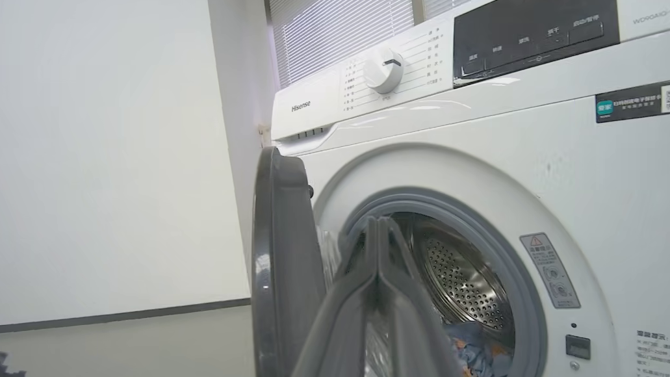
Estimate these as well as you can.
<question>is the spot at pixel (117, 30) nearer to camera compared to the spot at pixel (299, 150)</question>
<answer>no</answer>
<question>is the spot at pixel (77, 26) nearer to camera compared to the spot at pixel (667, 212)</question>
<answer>no</answer>
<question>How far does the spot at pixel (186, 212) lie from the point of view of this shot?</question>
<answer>1.45 meters</answer>
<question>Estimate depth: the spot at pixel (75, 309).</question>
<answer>1.48 meters</answer>
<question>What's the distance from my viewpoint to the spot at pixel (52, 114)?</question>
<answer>1.35 meters</answer>
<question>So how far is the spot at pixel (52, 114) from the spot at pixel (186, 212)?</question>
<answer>0.66 meters</answer>
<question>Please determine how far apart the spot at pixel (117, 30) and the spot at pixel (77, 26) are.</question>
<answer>0.16 meters</answer>
